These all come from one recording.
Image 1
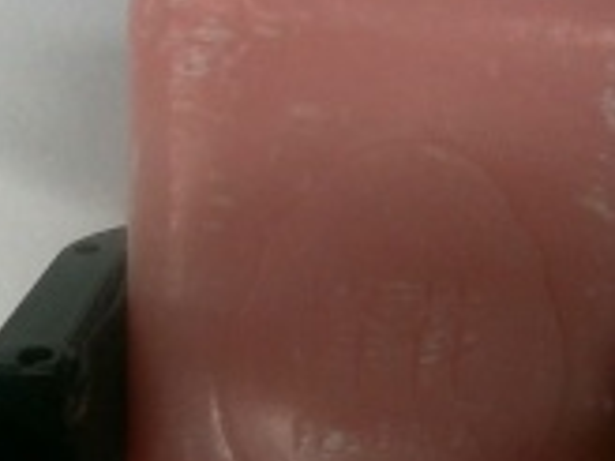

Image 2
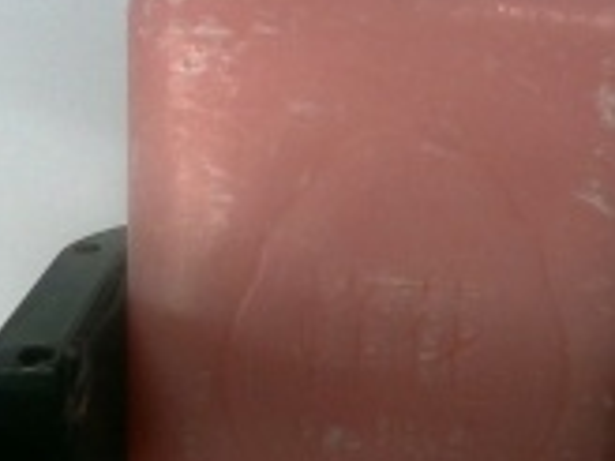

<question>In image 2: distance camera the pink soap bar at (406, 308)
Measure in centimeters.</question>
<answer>8 cm</answer>
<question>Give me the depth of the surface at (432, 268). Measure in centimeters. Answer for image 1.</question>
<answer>7 cm</answer>
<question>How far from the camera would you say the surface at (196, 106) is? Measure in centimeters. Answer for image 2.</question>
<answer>8 cm</answer>
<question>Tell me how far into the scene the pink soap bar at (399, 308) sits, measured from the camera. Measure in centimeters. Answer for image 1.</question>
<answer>7 cm</answer>
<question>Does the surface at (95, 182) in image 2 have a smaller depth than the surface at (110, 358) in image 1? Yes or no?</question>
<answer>no</answer>
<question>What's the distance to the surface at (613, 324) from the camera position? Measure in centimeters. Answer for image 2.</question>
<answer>8 cm</answer>
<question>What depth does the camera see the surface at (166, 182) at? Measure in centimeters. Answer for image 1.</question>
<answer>7 cm</answer>
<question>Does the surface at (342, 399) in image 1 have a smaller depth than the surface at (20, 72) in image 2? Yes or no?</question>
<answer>yes</answer>
